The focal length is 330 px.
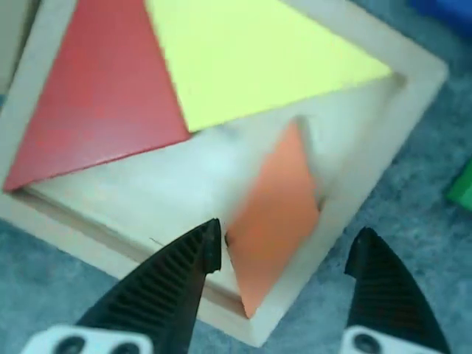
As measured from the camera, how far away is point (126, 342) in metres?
0.071

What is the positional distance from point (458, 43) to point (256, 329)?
0.133 metres

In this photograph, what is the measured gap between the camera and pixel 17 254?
141 millimetres

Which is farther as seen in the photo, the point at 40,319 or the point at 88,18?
the point at 40,319

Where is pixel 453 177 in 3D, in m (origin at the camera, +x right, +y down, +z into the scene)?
(0.083, 0.002, 0.126)

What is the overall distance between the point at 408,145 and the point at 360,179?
2.2 centimetres

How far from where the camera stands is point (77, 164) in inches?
5.14

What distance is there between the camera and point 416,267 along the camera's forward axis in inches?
5.33

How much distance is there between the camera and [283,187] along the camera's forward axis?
5.11 inches

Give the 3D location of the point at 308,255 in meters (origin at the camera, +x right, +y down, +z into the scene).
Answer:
(0.031, 0.033, 0.135)

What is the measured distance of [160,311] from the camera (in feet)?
0.276

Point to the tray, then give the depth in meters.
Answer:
(413, 96), 0.117 meters

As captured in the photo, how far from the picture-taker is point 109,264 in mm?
134

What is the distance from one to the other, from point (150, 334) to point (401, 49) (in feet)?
0.379

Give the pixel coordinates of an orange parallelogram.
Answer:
[277,220]

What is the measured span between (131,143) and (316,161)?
2.81 inches

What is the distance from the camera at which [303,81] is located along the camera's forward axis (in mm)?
121

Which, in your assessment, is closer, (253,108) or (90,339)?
(90,339)

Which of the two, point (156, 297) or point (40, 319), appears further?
point (40, 319)
